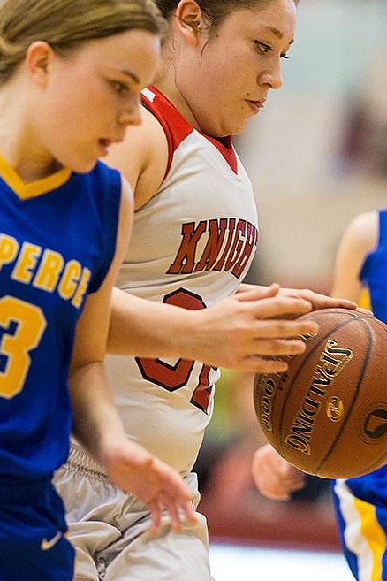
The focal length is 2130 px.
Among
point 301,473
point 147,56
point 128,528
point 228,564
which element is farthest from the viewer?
point 228,564

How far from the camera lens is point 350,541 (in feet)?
21.3

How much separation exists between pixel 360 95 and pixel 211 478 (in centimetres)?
296

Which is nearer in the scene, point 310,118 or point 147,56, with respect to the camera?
point 147,56

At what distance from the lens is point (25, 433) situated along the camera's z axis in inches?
152

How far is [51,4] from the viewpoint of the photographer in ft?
13.0

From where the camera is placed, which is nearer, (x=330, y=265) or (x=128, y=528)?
(x=128, y=528)

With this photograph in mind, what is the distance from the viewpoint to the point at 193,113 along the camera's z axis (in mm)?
5965

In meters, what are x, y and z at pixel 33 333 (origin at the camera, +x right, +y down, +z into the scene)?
(-0.30, 0.08, 3.92)

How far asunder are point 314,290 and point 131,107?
10738 millimetres

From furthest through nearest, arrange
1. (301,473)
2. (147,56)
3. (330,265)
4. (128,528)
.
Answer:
(330,265), (301,473), (128,528), (147,56)

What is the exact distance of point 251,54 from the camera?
5.66 m

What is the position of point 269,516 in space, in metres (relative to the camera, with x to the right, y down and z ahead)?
(0.50, 1.50, 14.12)

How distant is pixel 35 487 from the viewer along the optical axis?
13.0 ft

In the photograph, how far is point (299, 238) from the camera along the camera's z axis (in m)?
15.0

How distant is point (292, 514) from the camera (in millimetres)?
14094

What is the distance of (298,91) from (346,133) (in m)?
0.45

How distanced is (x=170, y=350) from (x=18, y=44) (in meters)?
0.76

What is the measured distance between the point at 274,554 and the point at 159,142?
8.26 m

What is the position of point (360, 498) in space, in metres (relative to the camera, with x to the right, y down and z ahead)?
(0.51, 0.63, 6.44)

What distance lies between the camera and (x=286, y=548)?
44.8 feet

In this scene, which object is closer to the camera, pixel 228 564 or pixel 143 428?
pixel 143 428

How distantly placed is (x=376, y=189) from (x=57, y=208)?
10842 mm
